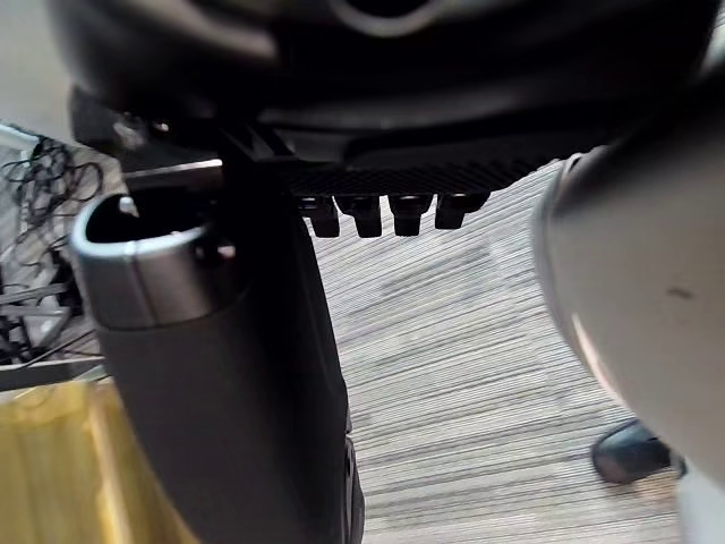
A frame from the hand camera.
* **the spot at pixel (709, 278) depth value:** 7cm
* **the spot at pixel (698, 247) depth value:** 7cm
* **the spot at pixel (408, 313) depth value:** 61cm
